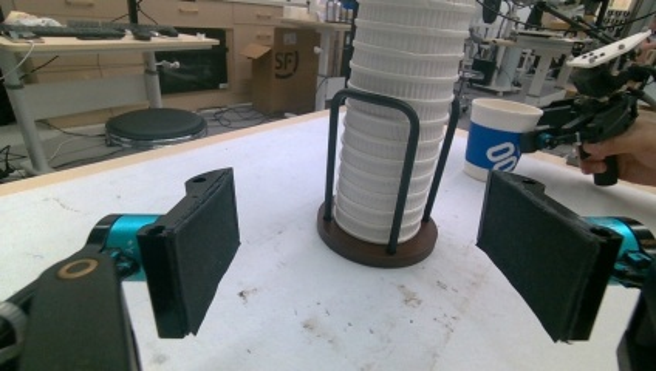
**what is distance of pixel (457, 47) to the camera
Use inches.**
8.4 in

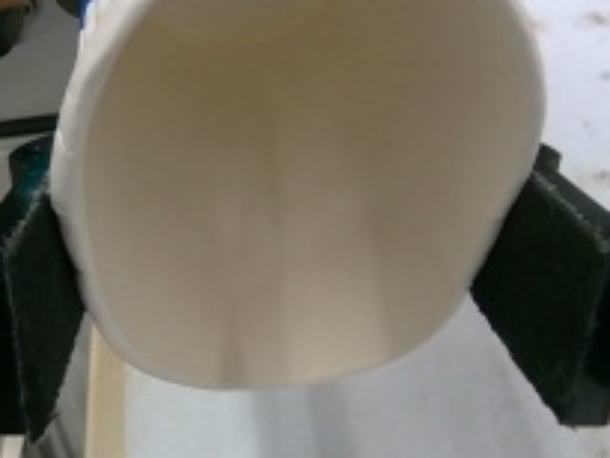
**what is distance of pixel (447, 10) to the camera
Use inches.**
3.6 in

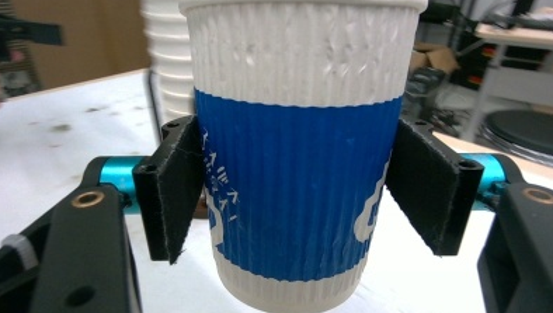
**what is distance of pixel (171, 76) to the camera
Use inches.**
8.9 in

